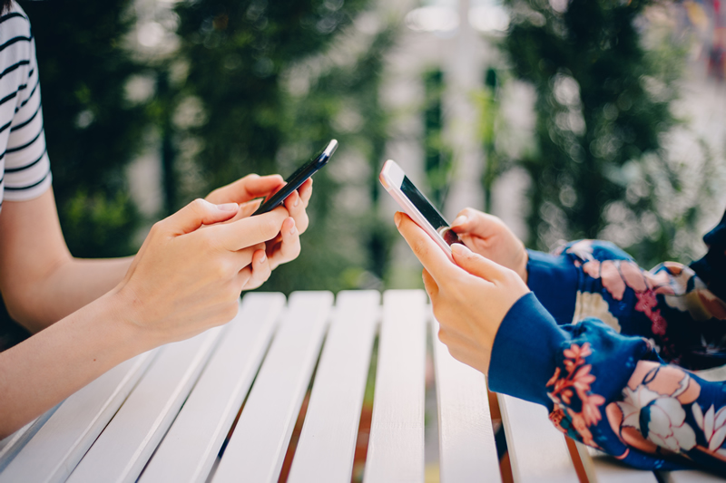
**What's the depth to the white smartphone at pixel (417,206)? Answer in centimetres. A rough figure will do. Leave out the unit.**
56

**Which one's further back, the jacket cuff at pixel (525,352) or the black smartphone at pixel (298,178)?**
black smartphone

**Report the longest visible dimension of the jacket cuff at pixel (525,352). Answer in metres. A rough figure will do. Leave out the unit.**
0.09

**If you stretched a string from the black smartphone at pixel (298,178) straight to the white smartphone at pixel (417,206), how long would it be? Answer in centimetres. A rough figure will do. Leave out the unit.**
13

